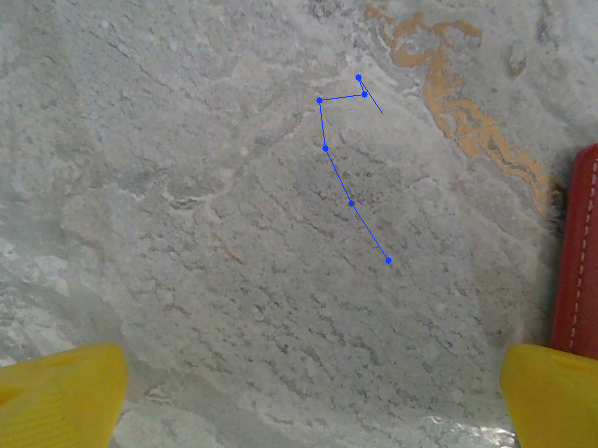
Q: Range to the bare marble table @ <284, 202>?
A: 9.8 cm
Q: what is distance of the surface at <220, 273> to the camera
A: 10.2 cm
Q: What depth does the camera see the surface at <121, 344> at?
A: 10.7 cm
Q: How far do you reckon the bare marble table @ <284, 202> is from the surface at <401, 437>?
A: 6.9 cm
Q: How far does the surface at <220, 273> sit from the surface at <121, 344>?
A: 3.5 cm
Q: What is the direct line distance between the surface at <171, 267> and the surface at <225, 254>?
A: 1.5 cm
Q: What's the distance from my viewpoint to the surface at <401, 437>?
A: 10.1 cm
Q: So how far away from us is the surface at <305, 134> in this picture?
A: 9.6 cm
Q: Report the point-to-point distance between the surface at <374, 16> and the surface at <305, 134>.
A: 3.3 cm
